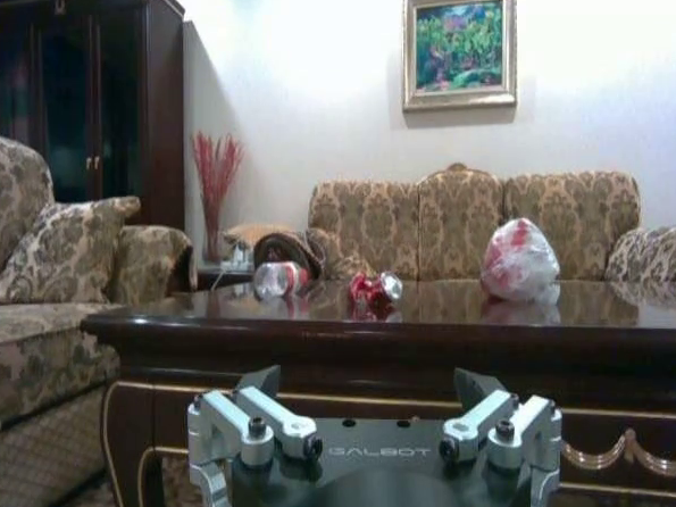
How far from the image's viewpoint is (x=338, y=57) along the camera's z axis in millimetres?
2914

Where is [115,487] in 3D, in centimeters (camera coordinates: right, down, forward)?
(-44.8, 35.3, 75.0)

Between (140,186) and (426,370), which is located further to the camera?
(140,186)

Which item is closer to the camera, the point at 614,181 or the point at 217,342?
the point at 217,342

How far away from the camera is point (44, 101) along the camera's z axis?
2.99 metres

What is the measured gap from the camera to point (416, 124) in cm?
278.8

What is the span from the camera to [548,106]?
101.98 inches

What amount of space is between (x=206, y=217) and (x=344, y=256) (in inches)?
51.71

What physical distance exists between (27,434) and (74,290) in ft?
1.54

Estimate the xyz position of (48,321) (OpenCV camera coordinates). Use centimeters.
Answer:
(-84.5, 14.8, 109.5)

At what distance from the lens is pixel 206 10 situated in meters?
3.15

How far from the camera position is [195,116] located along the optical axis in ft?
10.40

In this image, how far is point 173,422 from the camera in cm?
73.7

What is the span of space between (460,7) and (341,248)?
168.2cm

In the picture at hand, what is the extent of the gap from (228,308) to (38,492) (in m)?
0.83

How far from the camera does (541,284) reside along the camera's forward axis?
0.79m

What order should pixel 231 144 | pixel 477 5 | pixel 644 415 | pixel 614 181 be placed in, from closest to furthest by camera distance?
pixel 644 415 → pixel 614 181 → pixel 477 5 → pixel 231 144

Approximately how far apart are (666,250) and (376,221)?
5.072ft

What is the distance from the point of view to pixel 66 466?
1.17 metres

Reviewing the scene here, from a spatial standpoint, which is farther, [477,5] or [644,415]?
[477,5]

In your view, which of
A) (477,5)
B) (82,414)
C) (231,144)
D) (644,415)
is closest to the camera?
(644,415)

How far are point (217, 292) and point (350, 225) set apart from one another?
157.5cm

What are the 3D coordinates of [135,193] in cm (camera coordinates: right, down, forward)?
(-149.5, -33.2, 276.7)
